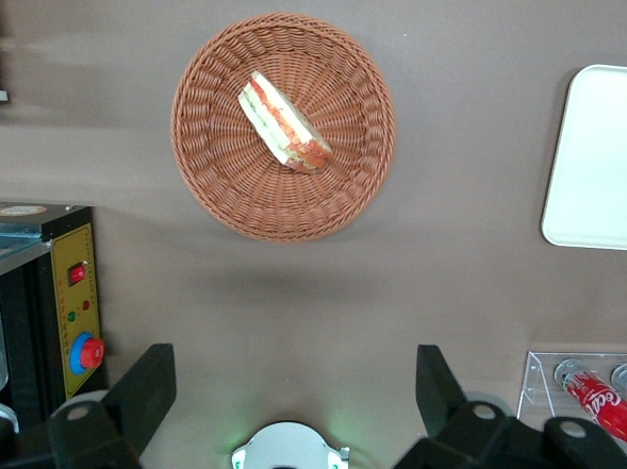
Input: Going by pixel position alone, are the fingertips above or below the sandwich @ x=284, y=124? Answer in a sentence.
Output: The fingertips appear below the sandwich @ x=284, y=124 in the 2D image.
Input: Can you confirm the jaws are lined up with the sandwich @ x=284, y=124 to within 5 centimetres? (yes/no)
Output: no
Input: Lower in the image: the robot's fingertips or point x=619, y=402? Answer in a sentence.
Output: Point x=619, y=402 is lower in the image.
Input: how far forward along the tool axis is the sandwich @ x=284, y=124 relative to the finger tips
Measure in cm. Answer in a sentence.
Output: The sandwich @ x=284, y=124 is 34.3 centimetres ahead.
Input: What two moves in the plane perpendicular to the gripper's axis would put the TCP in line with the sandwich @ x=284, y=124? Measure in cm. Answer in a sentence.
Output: You'd move 3.9 centimetres left and 10.8 centimetres up.
